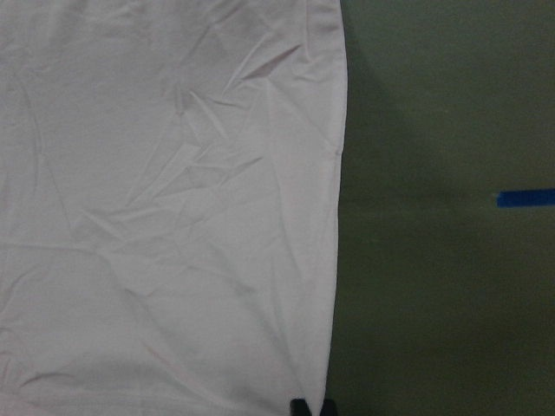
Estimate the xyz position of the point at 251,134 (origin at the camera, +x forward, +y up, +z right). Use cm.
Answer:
(27.1, 4.9, -1.9)

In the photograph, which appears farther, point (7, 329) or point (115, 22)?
point (7, 329)

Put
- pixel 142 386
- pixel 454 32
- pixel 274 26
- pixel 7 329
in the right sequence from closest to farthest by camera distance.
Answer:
1. pixel 454 32
2. pixel 274 26
3. pixel 142 386
4. pixel 7 329

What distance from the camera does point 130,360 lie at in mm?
271

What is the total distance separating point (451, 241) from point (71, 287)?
0.876 ft

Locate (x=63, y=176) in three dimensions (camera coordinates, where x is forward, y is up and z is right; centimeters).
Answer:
(30.2, 2.3, -16.2)

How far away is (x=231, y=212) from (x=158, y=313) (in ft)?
0.273

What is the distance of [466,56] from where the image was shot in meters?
0.229

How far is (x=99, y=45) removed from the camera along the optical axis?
0.920 ft

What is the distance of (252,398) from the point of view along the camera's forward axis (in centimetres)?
24.3

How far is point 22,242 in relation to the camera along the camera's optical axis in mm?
304

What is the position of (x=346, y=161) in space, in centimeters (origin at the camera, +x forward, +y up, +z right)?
(26.0, 2.9, 4.4)

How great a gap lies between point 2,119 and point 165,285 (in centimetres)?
18.9

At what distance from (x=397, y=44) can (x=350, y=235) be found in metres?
0.122

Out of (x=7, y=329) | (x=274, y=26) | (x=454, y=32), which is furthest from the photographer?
(x=7, y=329)

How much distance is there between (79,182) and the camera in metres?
0.299

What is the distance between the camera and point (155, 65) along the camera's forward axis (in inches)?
10.81

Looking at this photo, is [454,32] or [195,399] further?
[195,399]

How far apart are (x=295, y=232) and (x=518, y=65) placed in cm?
15.9

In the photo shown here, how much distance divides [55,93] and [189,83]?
108mm

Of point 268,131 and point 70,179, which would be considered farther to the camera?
point 70,179

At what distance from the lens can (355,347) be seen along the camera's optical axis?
0.963ft

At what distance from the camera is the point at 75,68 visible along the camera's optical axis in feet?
0.947
